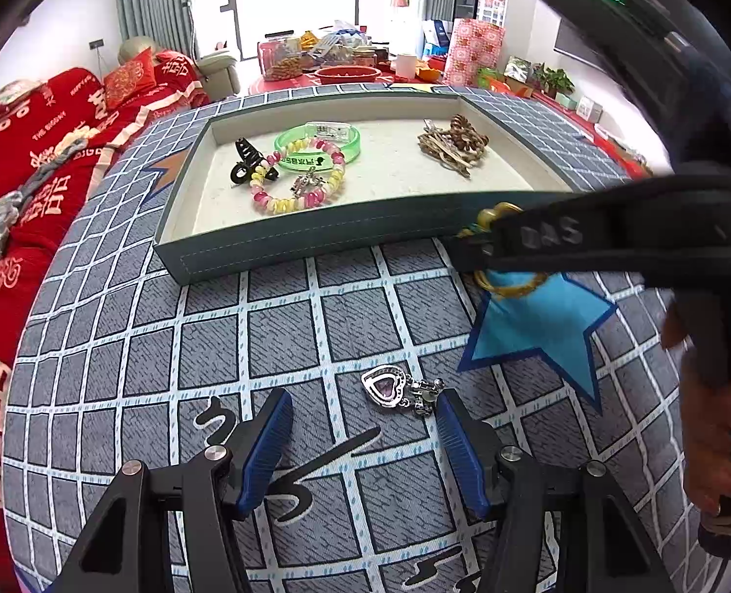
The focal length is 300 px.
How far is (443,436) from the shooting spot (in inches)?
4.12

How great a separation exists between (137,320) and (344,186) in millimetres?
167

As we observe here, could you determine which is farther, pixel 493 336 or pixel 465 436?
pixel 493 336

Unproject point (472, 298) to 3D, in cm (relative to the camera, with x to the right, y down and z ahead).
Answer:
(5.8, 0.1, 15.7)

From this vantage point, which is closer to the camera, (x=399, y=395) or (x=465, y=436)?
(x=465, y=436)

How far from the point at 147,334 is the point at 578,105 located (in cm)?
249.0

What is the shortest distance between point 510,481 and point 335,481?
0.071 metres

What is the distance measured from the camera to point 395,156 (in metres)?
0.241

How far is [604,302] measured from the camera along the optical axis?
16.0 centimetres

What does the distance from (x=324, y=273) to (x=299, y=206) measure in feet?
0.185

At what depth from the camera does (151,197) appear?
0.736ft

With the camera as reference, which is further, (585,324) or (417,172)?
(417,172)

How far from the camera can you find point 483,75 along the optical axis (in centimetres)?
187.4

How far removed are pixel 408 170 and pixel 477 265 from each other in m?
0.126

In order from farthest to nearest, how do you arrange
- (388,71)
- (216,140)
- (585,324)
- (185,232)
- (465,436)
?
(388,71), (216,140), (185,232), (585,324), (465,436)

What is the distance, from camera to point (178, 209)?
0.551 ft

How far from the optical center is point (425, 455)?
11.0 cm

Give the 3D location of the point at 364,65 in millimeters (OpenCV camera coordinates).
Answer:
(-4, -886, 903)

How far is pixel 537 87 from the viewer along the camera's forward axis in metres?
1.703

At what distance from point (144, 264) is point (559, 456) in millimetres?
275

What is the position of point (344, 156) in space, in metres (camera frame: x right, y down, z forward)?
(-0.016, -0.113, 0.225)

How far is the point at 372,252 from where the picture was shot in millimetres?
176

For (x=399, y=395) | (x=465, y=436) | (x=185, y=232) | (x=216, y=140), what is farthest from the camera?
(x=216, y=140)
